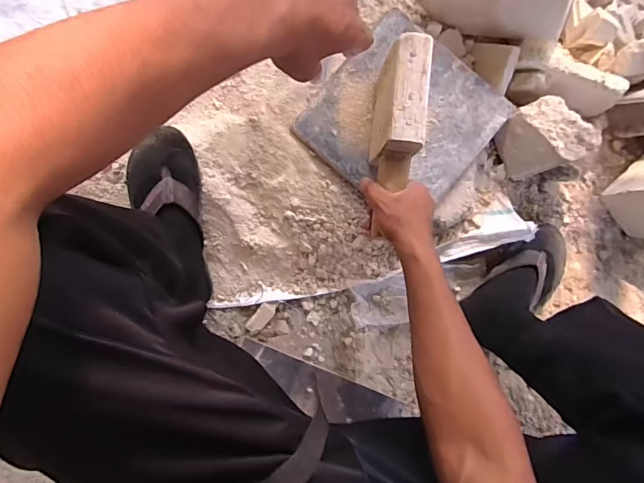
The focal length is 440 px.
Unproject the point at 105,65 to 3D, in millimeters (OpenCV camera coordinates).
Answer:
(-106, -86, 212)

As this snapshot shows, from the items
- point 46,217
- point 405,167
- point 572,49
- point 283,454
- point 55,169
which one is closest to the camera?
point 55,169

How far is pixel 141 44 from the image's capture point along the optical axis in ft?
0.76

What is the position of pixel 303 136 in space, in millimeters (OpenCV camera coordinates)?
(-31, -155, 669)

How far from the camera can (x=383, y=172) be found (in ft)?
1.99

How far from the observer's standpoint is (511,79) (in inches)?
28.82

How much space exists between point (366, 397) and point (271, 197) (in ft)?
1.07

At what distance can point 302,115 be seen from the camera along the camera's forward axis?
667 millimetres

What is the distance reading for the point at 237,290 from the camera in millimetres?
693

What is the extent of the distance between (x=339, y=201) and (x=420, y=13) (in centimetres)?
33.1

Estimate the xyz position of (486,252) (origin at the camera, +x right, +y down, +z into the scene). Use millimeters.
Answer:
(268, 21, 755)

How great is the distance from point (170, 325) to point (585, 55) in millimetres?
787

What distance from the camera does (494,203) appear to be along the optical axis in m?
0.77

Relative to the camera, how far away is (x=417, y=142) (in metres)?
0.58

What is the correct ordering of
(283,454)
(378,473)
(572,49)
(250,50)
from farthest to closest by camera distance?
1. (572,49)
2. (378,473)
3. (283,454)
4. (250,50)

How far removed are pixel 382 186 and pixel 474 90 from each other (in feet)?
0.79

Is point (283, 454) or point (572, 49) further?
point (572, 49)

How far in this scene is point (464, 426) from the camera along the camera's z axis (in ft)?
1.33

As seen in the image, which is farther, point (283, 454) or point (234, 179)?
point (234, 179)

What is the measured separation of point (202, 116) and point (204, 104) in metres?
0.02

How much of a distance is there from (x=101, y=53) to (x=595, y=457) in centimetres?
47.4

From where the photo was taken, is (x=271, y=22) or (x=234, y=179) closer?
(x=271, y=22)

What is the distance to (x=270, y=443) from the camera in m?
0.33
